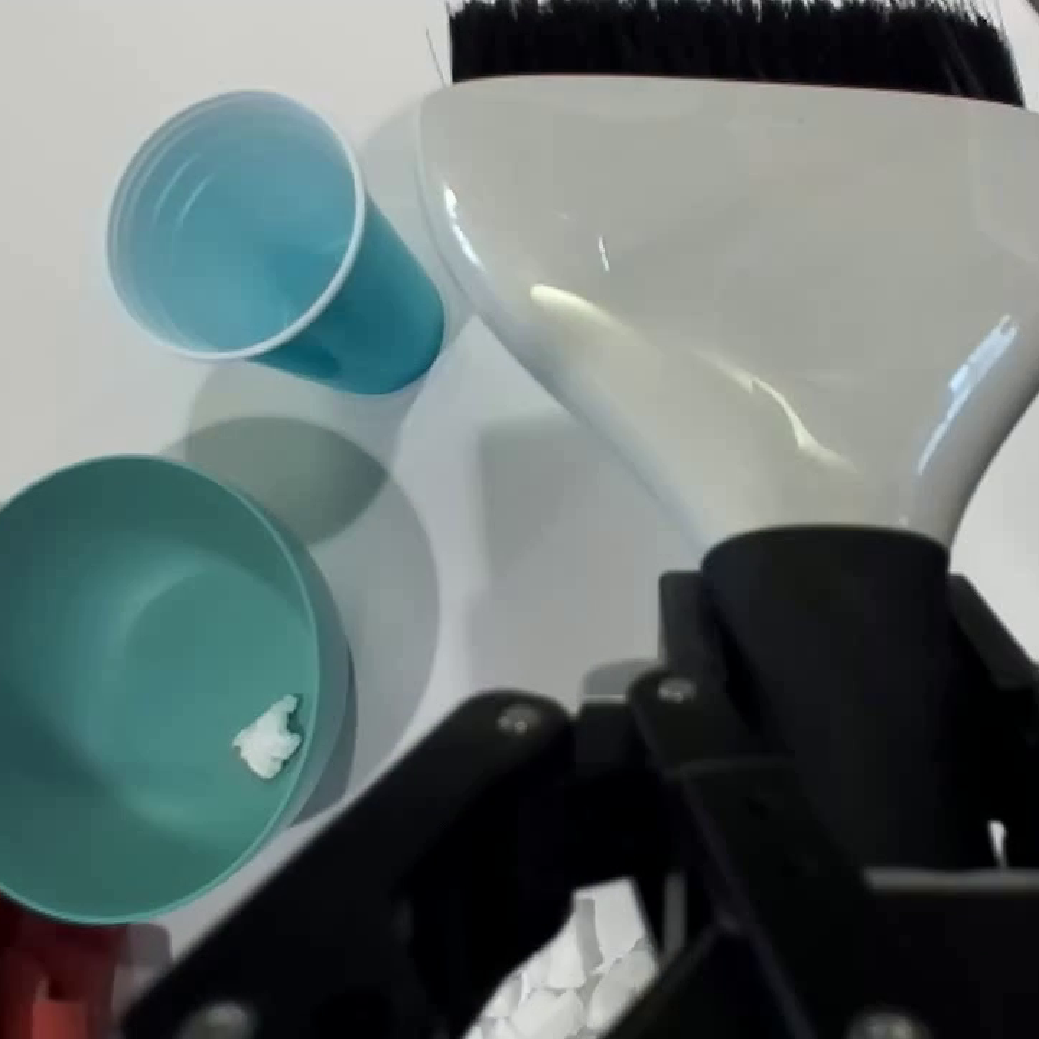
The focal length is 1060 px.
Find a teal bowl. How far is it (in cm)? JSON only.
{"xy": [132, 622], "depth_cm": 45.9}
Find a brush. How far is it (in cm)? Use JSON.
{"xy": [882, 45], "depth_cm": 18.1}
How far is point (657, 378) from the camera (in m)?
0.159
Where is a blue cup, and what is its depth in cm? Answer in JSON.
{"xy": [267, 272], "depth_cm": 40.0}
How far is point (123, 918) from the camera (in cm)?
37.3
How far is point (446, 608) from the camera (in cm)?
44.4
